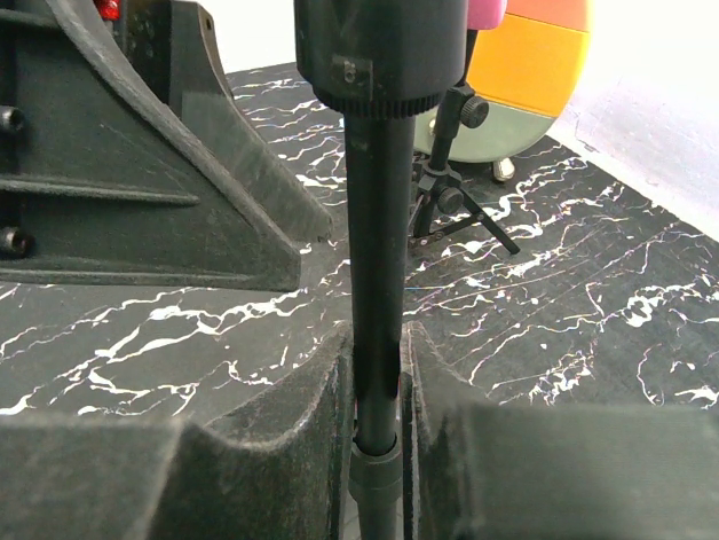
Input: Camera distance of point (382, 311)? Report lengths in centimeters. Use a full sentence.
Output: Point (382, 311) appears at a camera distance of 11.0 cm.
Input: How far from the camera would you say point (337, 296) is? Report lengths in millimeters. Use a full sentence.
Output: From the lens, point (337, 296) is about 406 mm away.
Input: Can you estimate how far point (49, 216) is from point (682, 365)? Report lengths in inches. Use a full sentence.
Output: A string stretched from point (682, 365) to point (49, 216) would measure 17.1 in.
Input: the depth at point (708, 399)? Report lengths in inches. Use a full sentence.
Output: Seen from the camera, point (708, 399) lies at a depth of 14.2 in.
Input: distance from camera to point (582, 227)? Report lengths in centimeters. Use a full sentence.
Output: Point (582, 227) lies at roughly 50.3 cm from the camera.
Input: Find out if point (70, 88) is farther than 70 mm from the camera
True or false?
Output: true
